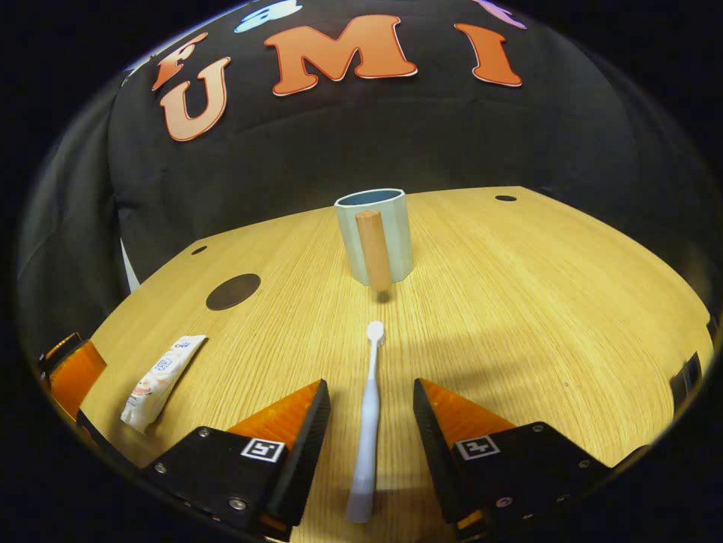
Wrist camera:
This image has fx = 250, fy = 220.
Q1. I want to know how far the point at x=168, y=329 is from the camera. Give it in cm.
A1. 26.3 cm

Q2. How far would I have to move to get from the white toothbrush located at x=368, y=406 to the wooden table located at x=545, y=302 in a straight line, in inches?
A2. 7.7 in

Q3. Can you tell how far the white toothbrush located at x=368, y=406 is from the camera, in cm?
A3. 13.3 cm

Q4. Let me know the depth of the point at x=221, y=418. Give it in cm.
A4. 13.5 cm

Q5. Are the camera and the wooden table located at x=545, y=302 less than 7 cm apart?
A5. nope

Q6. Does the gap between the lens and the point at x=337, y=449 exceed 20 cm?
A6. nope

